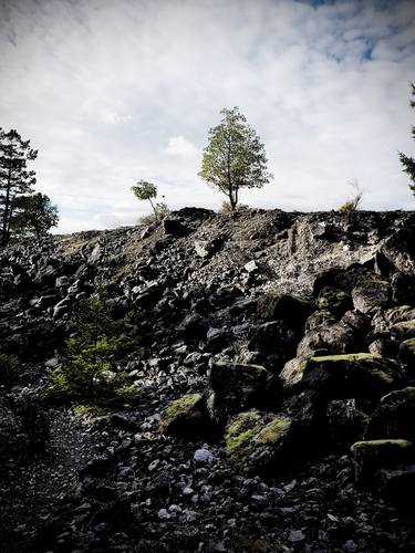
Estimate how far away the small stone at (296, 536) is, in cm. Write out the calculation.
Endpoints: (288, 536), (305, 536)
True span ≈ 28.7 cm
Span in pixels = 305 − 288 = 17 px
Focal length ≈ 330 px
Depth = focal length × true span / span in pixels = 330 × 28.7 / 17 = 557.1 cm
